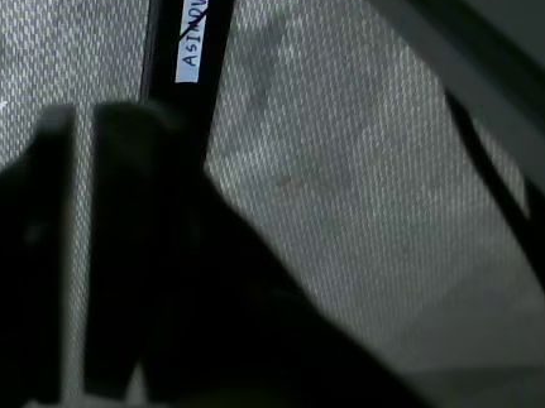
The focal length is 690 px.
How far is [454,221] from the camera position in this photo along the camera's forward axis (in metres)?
0.769

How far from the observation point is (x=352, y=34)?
0.616m

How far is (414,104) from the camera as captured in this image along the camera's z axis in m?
0.672

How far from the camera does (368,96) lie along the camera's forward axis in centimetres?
65.5

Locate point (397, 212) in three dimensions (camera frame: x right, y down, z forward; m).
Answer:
(0.120, 0.009, 0.744)

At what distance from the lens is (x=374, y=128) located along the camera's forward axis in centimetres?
67.7

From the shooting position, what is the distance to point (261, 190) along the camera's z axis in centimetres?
68.7

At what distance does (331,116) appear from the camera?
2.159 feet

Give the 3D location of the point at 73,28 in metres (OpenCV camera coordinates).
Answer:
(-0.164, -0.146, 0.550)

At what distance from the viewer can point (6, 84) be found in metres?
0.563

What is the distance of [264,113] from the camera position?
63.9 centimetres
